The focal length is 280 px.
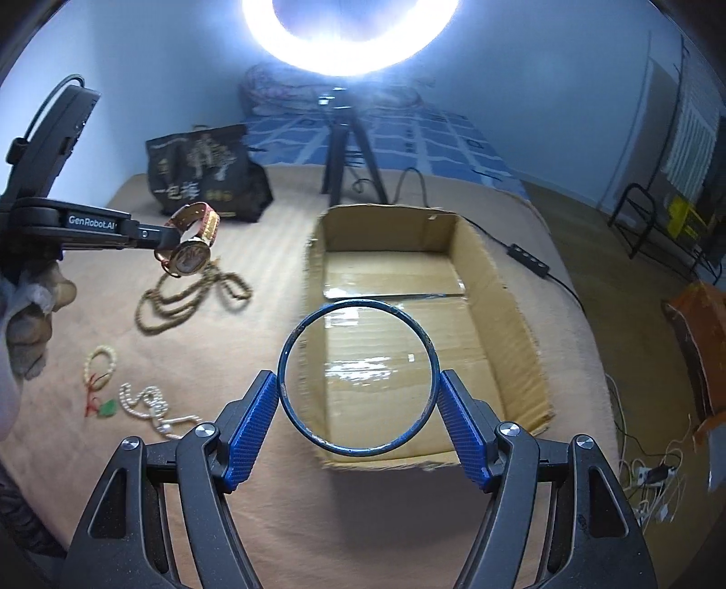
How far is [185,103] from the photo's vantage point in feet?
1.950

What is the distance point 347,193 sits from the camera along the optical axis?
442 mm

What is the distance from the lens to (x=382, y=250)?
1.107 feet

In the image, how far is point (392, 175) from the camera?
494 millimetres

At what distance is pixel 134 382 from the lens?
21.0 centimetres

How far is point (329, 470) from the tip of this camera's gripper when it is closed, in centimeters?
10.9

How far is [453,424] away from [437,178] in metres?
0.516

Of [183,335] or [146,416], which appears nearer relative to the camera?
[146,416]

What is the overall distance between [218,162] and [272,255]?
16.8 cm

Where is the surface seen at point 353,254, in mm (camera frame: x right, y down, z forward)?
(-5, -56, 330)

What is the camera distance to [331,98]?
28.0cm

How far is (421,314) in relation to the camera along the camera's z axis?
276 millimetres

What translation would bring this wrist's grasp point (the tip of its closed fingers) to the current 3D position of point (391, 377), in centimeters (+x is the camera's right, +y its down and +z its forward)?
(2.7, 2.8, 10.1)

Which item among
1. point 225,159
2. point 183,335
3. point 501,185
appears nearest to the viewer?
point 183,335

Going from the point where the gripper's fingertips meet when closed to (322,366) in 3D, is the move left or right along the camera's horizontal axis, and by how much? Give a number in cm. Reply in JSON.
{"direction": "left", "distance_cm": 3.0}

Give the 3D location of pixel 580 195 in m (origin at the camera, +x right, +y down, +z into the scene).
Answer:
(1.481, -0.705, 1.319)

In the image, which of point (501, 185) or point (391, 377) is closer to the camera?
point (391, 377)

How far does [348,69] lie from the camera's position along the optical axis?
9.36 inches

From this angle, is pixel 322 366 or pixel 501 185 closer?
pixel 322 366

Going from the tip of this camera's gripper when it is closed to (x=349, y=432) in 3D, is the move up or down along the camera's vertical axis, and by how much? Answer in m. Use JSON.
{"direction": "down", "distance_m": 0.064}

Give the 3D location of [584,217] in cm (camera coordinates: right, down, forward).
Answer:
(134.1, -49.9, 119.6)

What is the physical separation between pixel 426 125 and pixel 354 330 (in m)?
0.950

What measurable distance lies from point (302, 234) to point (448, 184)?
30.7cm

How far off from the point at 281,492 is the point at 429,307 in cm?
22.2

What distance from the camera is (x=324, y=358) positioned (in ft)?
0.779

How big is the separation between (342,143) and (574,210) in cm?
164.6

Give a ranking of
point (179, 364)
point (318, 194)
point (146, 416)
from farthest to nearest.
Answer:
point (318, 194) > point (179, 364) > point (146, 416)
